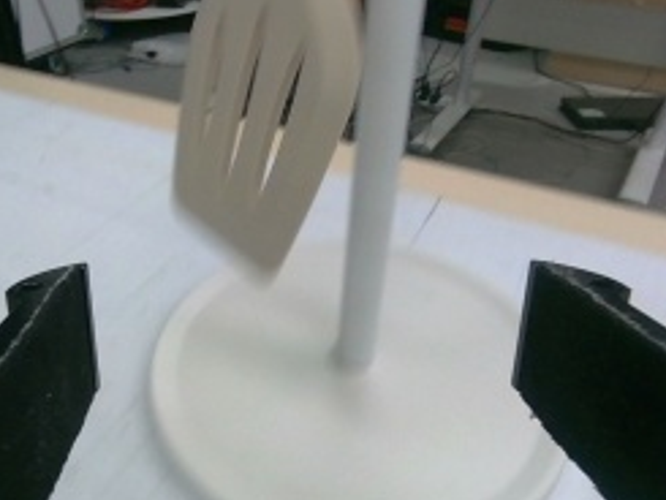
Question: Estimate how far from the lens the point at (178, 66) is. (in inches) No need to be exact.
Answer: Roughly 102 in.

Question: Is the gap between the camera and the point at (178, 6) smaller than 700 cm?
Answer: yes

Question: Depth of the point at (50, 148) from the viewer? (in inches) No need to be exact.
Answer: Roughly 20 in.

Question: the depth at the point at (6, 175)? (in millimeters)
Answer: About 457 mm from the camera.

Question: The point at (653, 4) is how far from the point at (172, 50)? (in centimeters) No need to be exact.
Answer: roughly 190 cm

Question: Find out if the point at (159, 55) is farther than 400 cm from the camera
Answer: no

